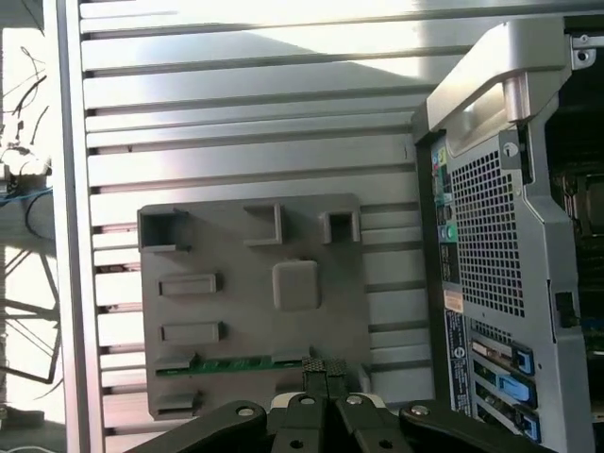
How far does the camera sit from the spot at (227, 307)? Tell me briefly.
The spot at (227, 307) sits about 36.2 centimeters away.
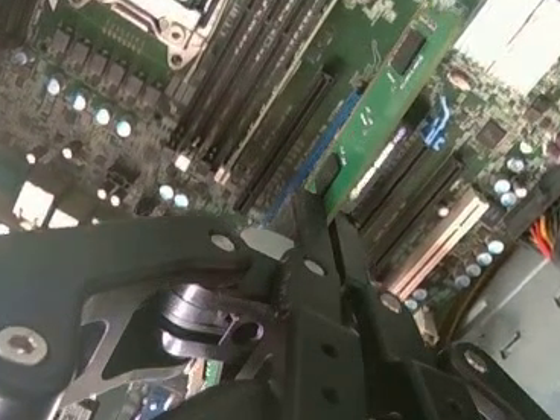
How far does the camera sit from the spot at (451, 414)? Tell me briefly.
The spot at (451, 414) sits about 9.2 centimeters away.
